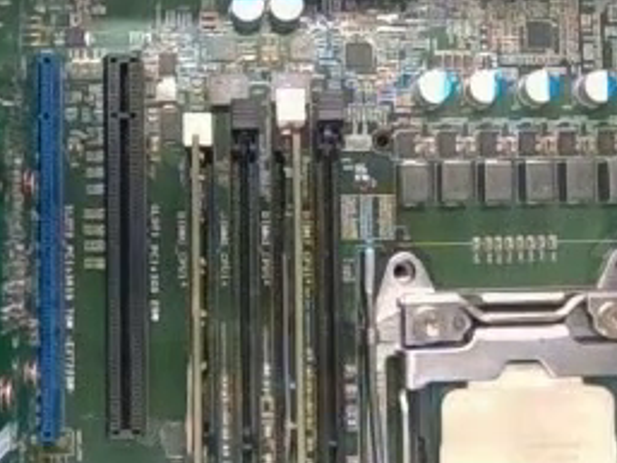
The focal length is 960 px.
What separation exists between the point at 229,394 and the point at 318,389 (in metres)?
0.021

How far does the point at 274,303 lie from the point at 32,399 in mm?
60

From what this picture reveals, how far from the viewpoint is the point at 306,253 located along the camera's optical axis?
0.766 ft

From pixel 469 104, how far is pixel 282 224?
55 millimetres

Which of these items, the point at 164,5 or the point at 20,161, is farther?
the point at 164,5

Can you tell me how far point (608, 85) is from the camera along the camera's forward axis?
23.2 cm

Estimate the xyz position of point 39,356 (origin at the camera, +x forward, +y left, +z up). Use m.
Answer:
(0.218, 0.061, -0.028)

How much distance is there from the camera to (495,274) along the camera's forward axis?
238 millimetres

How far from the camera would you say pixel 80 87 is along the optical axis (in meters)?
0.231

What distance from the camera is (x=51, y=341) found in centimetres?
22.3

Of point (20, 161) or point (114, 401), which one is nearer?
point (20, 161)

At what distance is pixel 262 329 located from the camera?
233 millimetres

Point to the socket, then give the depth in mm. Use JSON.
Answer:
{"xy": [529, 442], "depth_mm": 232}

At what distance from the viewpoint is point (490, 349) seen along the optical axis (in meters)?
0.233

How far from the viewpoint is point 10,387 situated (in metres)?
0.191

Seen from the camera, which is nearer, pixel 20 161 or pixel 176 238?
pixel 20 161

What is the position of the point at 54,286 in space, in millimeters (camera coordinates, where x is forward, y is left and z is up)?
(226, 60, -13)
